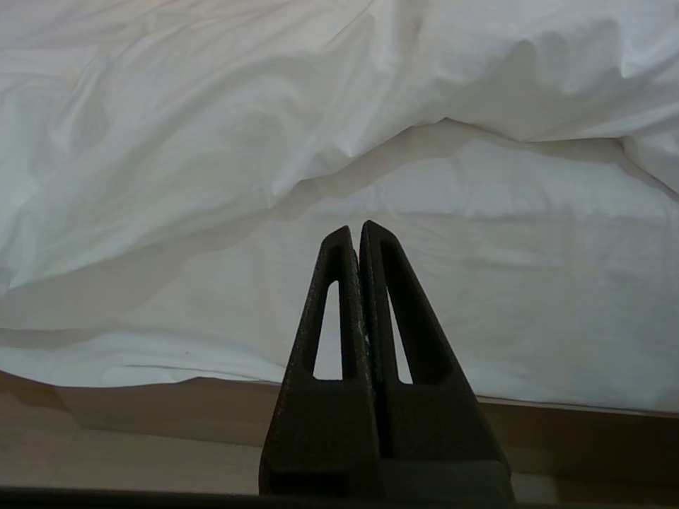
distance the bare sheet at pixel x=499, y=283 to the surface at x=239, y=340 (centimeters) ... 26.6
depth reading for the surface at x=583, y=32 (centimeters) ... 31.1
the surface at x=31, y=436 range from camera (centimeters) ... 77.0
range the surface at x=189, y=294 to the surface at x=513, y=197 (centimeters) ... 31.9
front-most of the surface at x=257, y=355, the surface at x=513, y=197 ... surface at x=513, y=197
